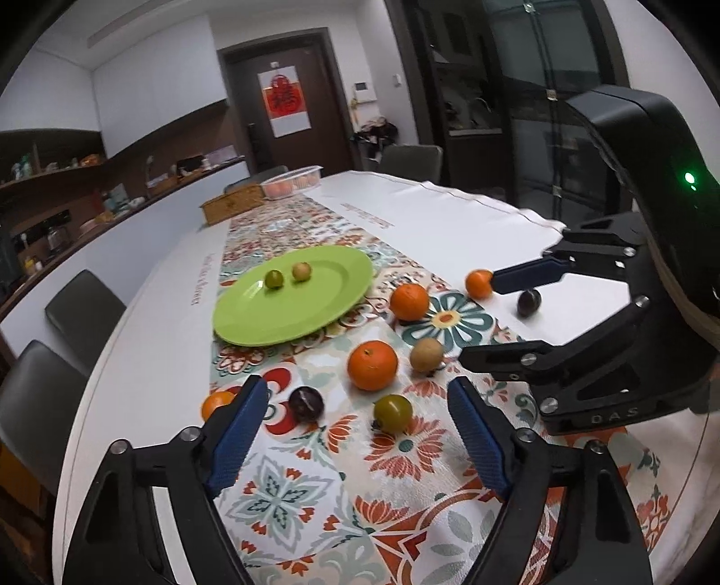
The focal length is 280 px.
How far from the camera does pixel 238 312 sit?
0.342 metres

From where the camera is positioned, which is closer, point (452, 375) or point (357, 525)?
point (357, 525)

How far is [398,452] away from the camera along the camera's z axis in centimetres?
16.8

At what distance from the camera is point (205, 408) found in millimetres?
193

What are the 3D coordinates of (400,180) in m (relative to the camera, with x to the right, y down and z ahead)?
(0.142, -0.412, 0.833)

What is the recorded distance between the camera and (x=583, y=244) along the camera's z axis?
0.120m

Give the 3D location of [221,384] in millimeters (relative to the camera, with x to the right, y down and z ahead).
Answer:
(-140, 81, 255)

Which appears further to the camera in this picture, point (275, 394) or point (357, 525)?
point (275, 394)

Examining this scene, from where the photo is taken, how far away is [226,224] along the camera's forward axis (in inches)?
35.63

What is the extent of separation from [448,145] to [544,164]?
0.936 meters

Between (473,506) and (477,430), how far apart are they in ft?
0.303

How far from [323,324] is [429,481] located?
17.2 centimetres

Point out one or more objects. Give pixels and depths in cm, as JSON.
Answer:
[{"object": "patterned runner", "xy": [315, 490], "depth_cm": 15.5}, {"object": "large orange", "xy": [372, 364], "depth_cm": 20.1}, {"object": "dark plum", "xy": [306, 404], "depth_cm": 19.4}, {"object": "green tomato", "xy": [393, 411], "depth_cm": 17.2}]

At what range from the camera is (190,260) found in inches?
26.09

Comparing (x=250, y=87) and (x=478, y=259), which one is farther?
(x=250, y=87)

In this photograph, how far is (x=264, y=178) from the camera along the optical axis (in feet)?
4.078

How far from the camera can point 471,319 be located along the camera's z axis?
10.10 inches

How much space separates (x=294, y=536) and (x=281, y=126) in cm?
263.2
